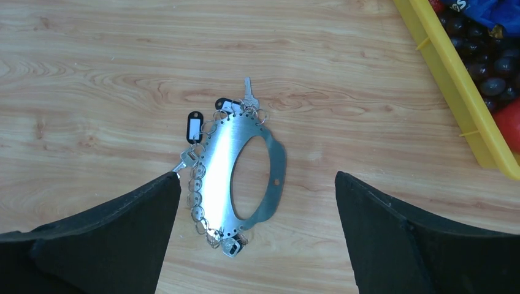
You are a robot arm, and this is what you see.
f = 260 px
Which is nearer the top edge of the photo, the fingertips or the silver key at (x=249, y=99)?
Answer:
the silver key at (x=249, y=99)
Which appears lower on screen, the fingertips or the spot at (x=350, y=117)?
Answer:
the fingertips
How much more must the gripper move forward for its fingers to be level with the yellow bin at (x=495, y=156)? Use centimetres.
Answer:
8.5 cm
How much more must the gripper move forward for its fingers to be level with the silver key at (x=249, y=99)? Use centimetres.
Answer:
20.5 cm
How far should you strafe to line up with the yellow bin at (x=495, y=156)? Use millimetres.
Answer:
255 mm right
